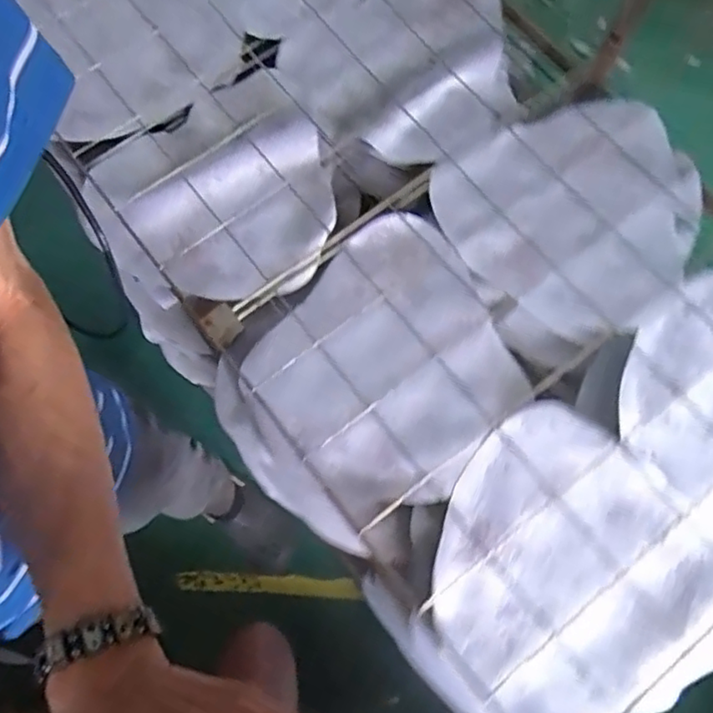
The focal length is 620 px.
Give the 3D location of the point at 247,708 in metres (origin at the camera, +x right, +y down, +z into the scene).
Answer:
(-0.056, 0.181, 0.322)

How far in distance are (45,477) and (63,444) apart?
0.021 m

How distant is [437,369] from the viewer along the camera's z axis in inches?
28.48

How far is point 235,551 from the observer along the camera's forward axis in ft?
4.401

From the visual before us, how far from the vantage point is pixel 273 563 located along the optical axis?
132.3cm

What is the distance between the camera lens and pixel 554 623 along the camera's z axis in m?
0.646

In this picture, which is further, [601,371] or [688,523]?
[601,371]

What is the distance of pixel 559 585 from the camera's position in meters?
0.659

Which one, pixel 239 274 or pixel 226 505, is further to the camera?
pixel 226 505

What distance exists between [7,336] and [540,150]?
0.670 meters

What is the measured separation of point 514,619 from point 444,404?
0.234 m

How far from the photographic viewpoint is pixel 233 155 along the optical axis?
32.25 inches

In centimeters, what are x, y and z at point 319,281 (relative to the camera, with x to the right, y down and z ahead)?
(-4.7, -9.4, 78.9)

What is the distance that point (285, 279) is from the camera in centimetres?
76.2

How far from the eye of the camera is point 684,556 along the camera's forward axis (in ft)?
2.185

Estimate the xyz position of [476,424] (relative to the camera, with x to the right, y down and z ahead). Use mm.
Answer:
(135, 77, 702)

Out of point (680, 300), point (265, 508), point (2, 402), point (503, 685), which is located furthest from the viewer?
point (265, 508)

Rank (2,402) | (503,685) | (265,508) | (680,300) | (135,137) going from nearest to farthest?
1. (2,402)
2. (503,685)
3. (680,300)
4. (135,137)
5. (265,508)

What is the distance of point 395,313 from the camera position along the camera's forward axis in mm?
760

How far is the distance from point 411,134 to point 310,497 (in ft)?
1.602

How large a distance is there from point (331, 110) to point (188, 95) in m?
0.198

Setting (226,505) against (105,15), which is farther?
(226,505)

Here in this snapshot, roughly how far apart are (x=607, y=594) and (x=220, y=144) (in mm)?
723
